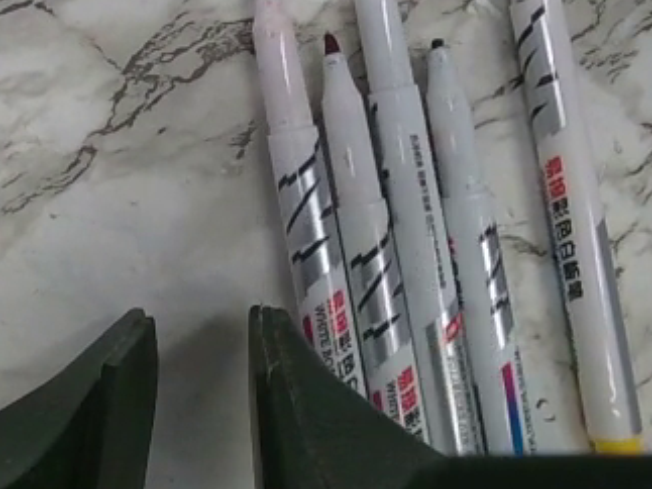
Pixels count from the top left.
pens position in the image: x=402, y=215
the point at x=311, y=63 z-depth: 158 millimeters
